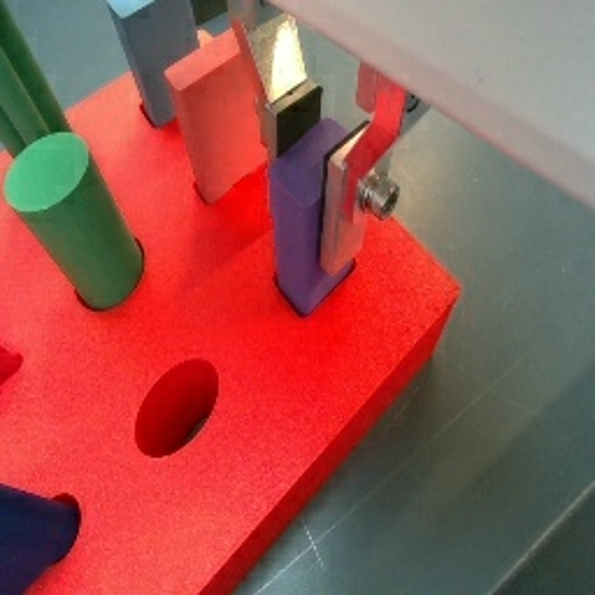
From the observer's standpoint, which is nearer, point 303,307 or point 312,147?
point 312,147

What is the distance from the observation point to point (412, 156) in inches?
10.60

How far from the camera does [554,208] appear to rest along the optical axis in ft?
0.79

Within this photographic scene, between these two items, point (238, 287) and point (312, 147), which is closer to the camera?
point (312, 147)

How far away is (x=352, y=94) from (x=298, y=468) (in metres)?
0.25

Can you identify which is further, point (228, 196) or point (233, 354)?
point (228, 196)

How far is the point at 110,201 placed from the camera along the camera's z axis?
0.15m

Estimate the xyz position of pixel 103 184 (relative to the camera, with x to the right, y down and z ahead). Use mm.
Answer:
(-76, -35, 147)

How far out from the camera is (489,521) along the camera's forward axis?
0.559 feet

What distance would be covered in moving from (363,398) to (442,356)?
0.08 meters

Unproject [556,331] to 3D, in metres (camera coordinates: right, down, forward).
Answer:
(0.153, 0.013, 0.206)

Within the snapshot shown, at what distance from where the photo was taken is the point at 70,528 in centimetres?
13.2

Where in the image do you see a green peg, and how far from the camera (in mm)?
[68, 221], 137 mm

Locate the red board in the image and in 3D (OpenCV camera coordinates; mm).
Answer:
(277, 442), at (-5, 43, 144)

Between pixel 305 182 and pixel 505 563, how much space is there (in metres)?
0.16

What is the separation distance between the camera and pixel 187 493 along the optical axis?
0.459ft

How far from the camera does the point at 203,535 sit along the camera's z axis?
0.13 meters

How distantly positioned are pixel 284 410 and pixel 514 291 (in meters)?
0.16

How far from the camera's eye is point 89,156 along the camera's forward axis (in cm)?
14.0
